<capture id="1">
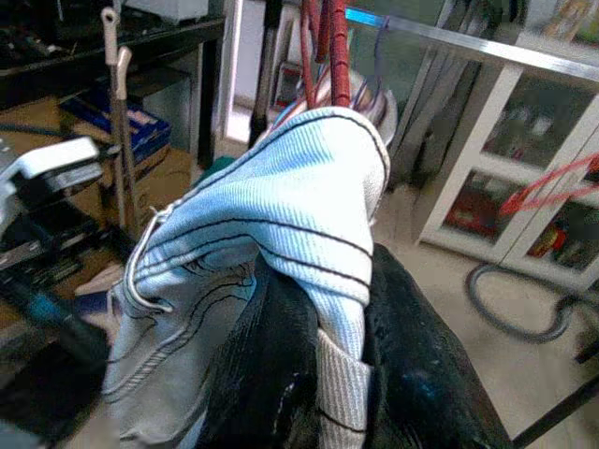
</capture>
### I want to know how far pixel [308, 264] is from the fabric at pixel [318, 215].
0.9 centimetres.

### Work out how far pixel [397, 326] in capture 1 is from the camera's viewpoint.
6.4 centimetres.

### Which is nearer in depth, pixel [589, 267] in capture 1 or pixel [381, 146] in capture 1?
Pixel [381, 146] in capture 1.

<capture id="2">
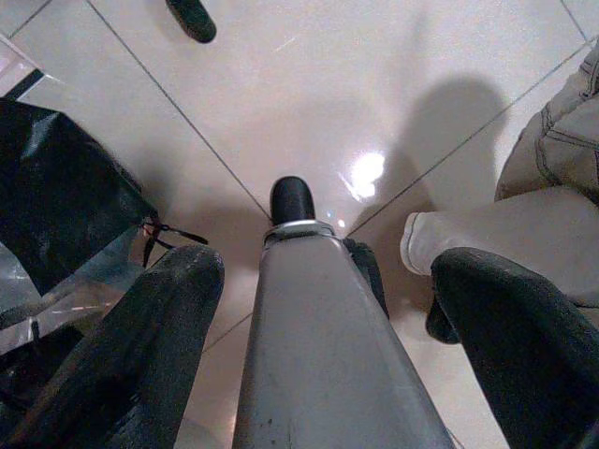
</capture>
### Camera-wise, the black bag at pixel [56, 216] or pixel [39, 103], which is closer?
The black bag at pixel [56, 216].

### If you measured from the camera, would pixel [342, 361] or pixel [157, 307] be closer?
Pixel [157, 307].

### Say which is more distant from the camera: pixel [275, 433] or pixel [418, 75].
Pixel [418, 75].

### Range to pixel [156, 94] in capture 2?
57.8 centimetres.

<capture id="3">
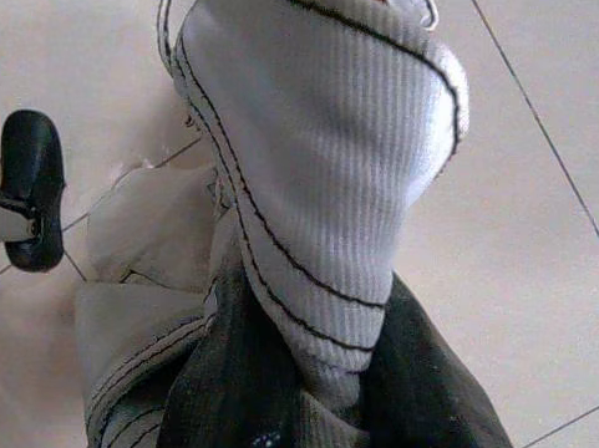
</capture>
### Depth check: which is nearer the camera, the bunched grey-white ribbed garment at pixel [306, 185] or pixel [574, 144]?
The bunched grey-white ribbed garment at pixel [306, 185].

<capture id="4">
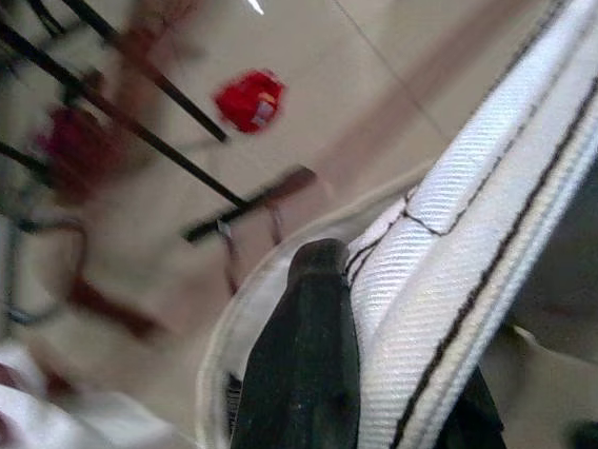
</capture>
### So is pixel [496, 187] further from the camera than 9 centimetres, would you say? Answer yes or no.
No.

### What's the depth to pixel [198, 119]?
108.2 centimetres.

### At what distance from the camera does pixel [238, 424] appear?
6.2 centimetres.

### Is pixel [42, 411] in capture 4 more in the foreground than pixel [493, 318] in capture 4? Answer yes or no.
No.

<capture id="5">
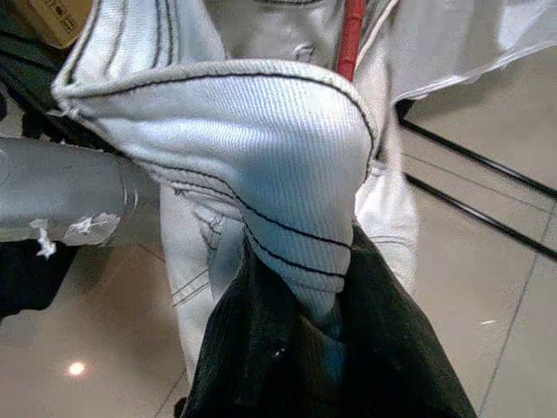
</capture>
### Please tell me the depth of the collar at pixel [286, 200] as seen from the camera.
5.8 centimetres.

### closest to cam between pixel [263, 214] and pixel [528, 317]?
Pixel [263, 214].

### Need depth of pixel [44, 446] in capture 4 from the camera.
44.8 centimetres.

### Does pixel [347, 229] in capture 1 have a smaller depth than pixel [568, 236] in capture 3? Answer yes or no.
Yes.

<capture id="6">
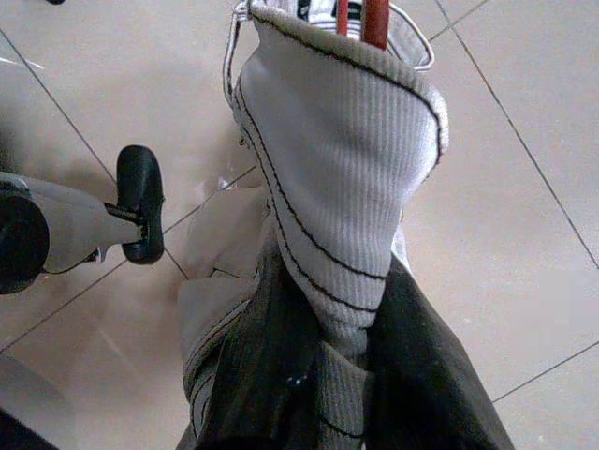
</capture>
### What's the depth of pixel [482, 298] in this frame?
65.3 centimetres.

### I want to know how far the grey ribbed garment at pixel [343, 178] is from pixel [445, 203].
61.4 centimetres.

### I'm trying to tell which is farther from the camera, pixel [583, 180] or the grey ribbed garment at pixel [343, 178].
Pixel [583, 180].

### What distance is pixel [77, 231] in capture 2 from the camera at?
44.7 centimetres.

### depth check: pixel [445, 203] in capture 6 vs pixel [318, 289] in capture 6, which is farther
Pixel [445, 203] in capture 6.

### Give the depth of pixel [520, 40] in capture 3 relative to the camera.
61.6 centimetres.

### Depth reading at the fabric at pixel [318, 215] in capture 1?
6.7 centimetres.

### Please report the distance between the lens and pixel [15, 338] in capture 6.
69.2 centimetres.

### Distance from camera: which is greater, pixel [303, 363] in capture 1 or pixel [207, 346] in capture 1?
Pixel [207, 346] in capture 1.

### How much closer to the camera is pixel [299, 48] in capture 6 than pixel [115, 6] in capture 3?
50.4 centimetres.

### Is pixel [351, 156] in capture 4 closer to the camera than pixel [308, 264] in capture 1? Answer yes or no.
No.

